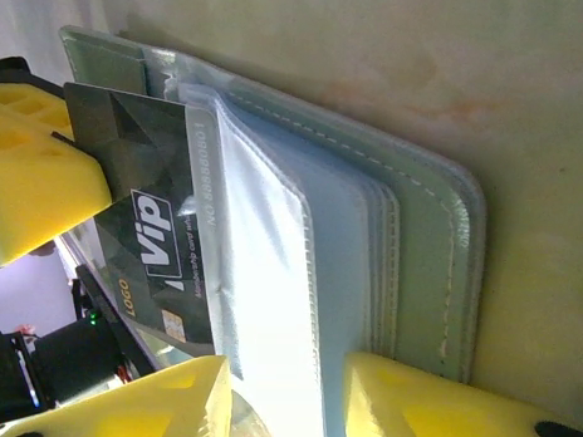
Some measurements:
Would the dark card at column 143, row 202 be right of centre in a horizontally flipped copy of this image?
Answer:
yes
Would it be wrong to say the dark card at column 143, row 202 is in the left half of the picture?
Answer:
no
